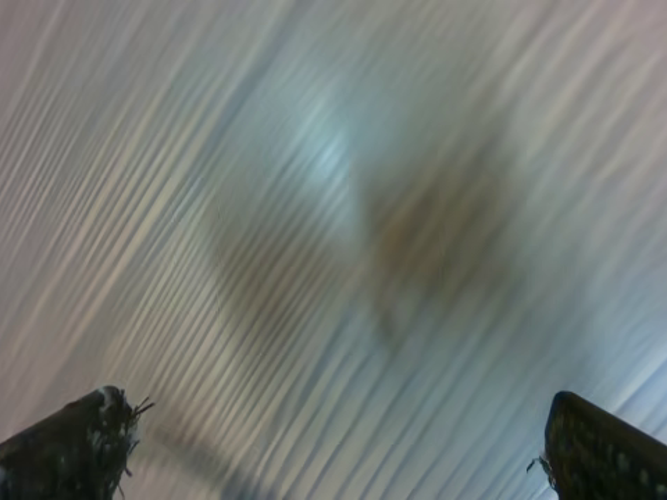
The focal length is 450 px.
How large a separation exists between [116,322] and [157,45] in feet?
0.407

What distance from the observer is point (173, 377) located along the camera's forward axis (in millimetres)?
211

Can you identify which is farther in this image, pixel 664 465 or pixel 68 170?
pixel 68 170

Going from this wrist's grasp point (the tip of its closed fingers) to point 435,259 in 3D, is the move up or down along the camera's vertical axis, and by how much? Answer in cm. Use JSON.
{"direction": "up", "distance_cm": 3.1}

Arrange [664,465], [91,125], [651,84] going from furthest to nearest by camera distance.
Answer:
[91,125] > [651,84] > [664,465]

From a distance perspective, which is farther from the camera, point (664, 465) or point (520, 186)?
point (520, 186)

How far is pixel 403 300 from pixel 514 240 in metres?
0.052

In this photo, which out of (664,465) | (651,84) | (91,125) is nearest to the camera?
(664,465)

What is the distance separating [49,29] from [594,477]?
243 mm

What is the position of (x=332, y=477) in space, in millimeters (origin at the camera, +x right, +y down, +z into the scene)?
(0, 106, 209)

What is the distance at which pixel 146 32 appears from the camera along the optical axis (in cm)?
18.8

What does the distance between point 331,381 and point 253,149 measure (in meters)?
0.107

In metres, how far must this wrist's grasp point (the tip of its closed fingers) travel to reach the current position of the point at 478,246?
0.114

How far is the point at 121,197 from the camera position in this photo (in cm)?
20.0

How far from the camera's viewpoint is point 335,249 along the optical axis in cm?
19.3

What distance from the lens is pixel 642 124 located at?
0.566 ft

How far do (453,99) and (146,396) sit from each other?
0.191 meters

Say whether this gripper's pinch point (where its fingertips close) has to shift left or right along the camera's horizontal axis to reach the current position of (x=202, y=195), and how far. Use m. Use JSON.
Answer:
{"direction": "left", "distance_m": 0.059}

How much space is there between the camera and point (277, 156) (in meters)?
0.190

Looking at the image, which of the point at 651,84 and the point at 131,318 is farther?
the point at 131,318

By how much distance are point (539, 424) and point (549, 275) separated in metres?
0.067

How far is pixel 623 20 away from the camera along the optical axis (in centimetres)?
16.8

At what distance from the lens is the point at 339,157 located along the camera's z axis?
18.7 cm

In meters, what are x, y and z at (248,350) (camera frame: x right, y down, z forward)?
(-0.038, 0.045, 0.204)

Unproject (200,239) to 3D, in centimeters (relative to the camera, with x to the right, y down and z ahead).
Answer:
(-5.8, -0.5, 19.9)

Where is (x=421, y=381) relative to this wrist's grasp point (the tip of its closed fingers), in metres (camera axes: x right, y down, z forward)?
(0.037, 0.023, 0.103)

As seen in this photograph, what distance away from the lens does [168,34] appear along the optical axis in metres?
0.187
